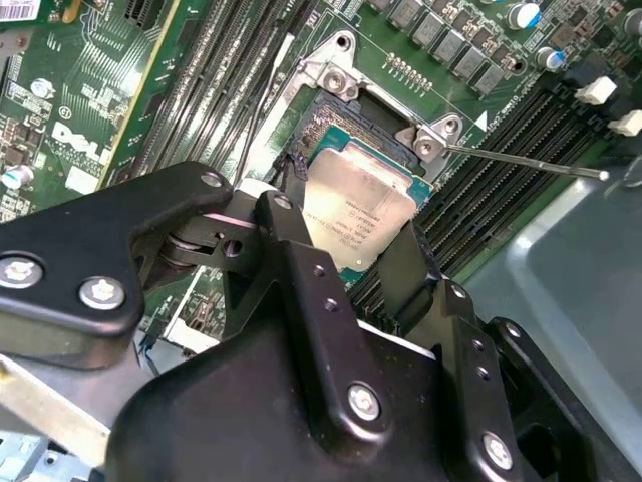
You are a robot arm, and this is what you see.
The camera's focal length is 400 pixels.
**Question:** Guess how far the spot at <124, 309> is from the lens. [cm]
**Answer:** 6.3 cm

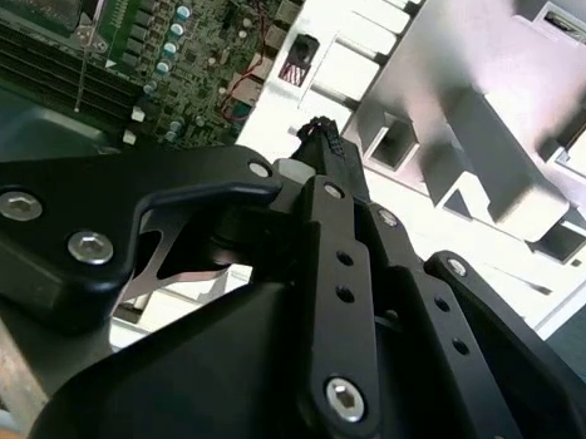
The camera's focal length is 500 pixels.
**Question:** Guess how far the spot at <557, 341> is from the lens. [cm]
**Answer:** 168.0 cm

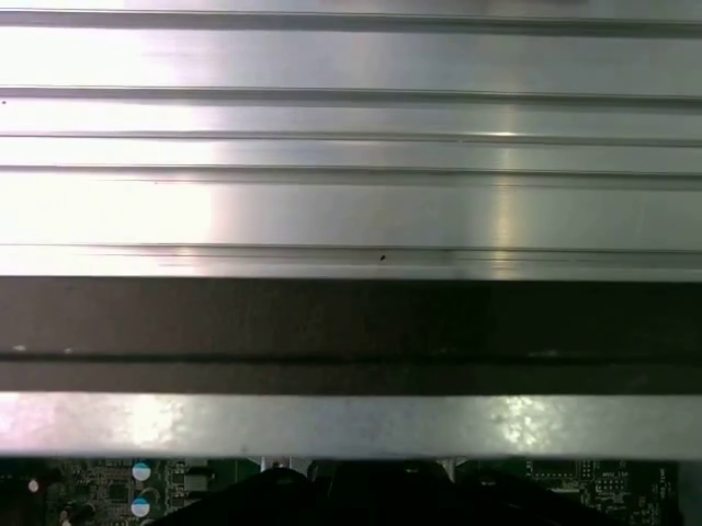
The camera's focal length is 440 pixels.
**Question:** Guess how far the spot at <603, 24> is from the lens. [cm]
**Answer:** 21.0 cm

